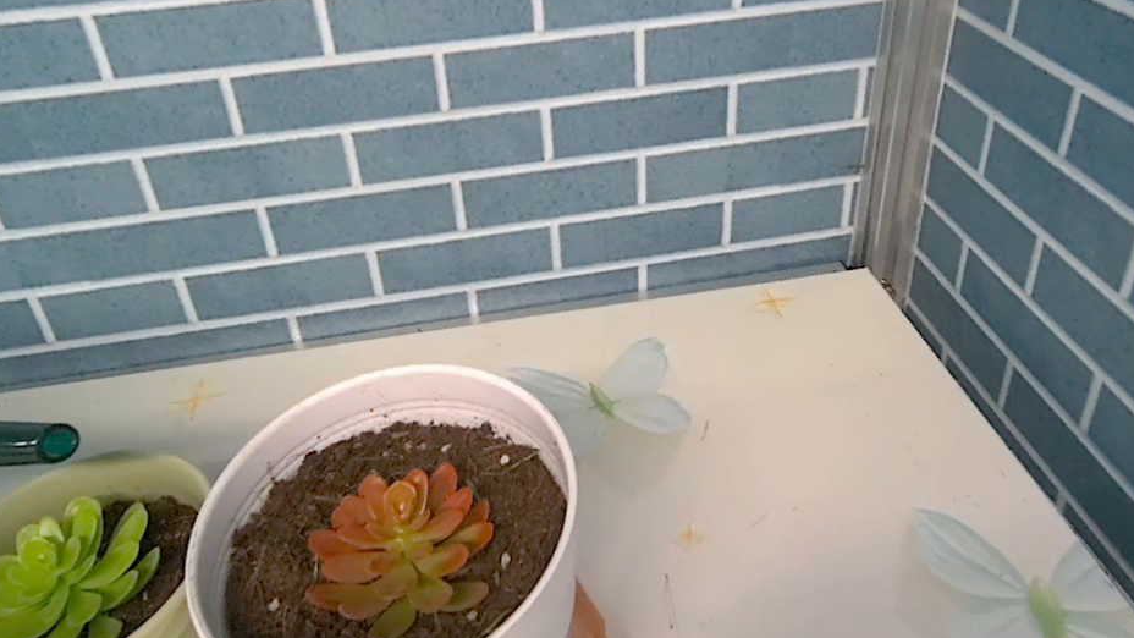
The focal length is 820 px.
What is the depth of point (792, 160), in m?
0.58
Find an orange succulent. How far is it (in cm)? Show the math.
Position in the image: (408, 529)
Edge pixels: (320, 567), (487, 542)
Span in the image = √((487 - 320)² + (567 - 542)²) = 169 px
True span ≈ 5.6 cm
Depth = focal length × true span / span in the image = 820 × 5.6 / 169 = 27.2 cm
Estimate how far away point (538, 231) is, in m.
0.57
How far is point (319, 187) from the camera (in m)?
0.53
